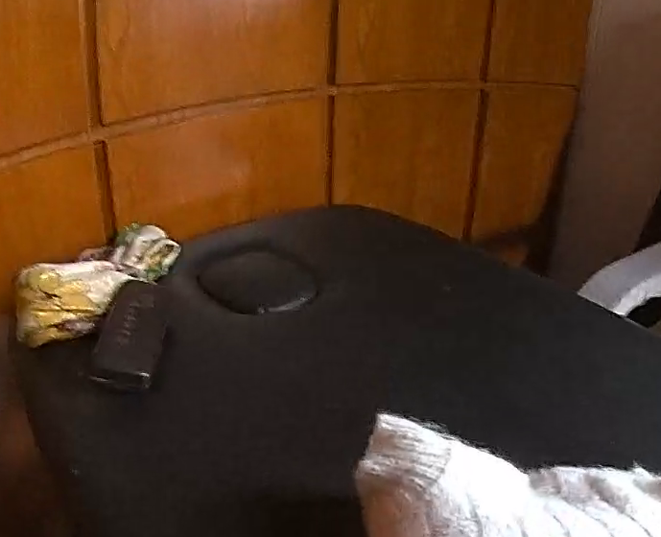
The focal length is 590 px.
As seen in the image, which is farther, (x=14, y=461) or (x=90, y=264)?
(x=14, y=461)

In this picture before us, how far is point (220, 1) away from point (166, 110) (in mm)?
178

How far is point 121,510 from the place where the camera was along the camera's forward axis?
37.4cm

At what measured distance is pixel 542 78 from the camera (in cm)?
127.2

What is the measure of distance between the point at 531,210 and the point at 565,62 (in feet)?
1.293

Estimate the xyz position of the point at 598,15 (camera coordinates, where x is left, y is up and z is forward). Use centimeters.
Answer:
(-61.2, 67.4, 127.6)

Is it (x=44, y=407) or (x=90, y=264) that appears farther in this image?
(x=90, y=264)

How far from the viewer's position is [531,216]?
144.7 centimetres

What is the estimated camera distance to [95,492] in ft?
1.293

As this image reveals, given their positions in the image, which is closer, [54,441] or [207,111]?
[54,441]

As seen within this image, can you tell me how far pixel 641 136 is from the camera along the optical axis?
1252 mm

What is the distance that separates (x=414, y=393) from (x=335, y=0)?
709 millimetres

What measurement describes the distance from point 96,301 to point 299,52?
20.30 inches

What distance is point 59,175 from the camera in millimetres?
751

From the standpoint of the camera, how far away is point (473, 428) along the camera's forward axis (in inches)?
16.68

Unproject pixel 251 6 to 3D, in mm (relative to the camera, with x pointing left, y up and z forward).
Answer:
(127, 404, 830)

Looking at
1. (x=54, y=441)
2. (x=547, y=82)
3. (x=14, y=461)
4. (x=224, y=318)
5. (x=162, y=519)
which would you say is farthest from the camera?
(x=547, y=82)

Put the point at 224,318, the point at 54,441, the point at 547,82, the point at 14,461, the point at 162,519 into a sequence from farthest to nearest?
the point at 547,82, the point at 14,461, the point at 224,318, the point at 54,441, the point at 162,519

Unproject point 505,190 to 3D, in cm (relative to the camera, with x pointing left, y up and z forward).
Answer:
(-40.0, 19.7, 135.1)

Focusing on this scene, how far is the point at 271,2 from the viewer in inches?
33.39

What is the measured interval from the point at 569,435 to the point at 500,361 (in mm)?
113

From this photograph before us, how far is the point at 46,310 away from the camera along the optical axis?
0.608 metres

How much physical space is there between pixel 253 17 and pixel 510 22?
1.933ft
